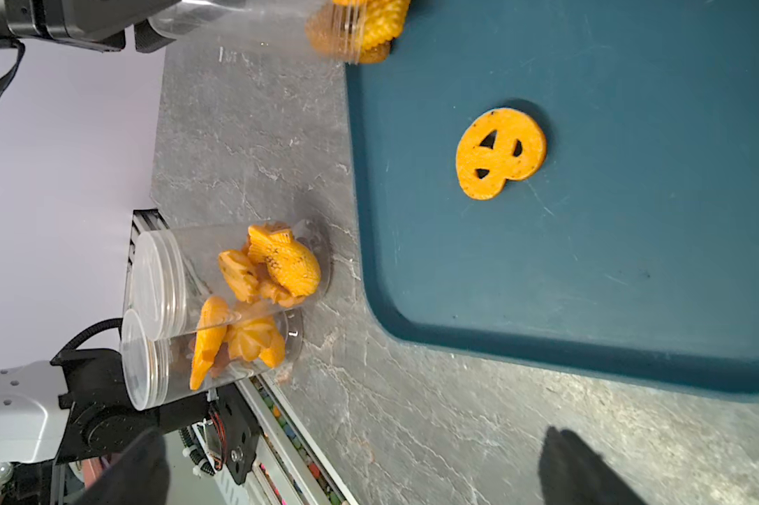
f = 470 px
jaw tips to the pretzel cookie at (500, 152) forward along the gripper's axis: 6 in
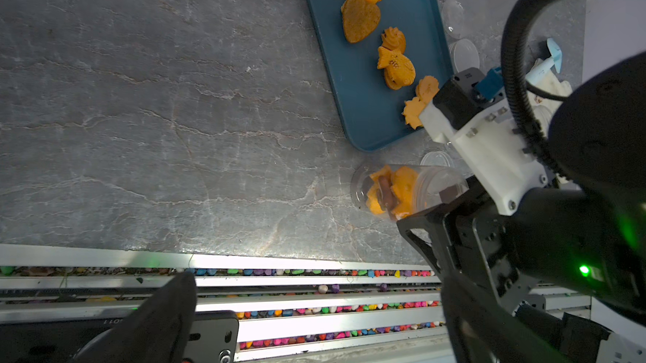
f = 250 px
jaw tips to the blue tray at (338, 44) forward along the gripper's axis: 11 in
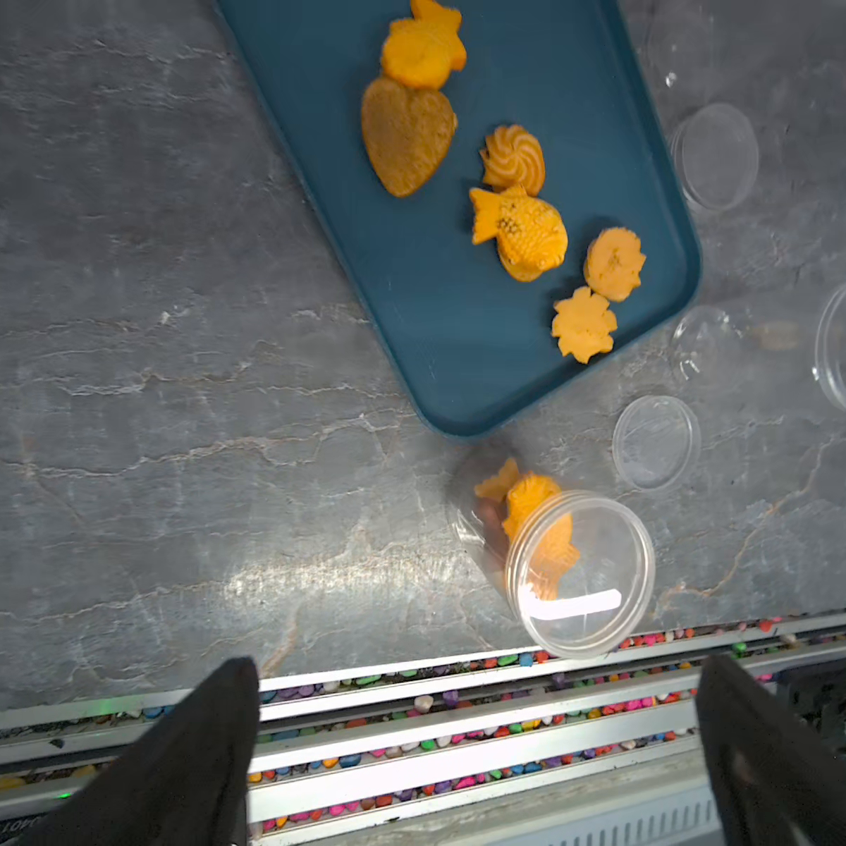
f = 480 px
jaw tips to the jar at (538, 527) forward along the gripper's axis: 3 in
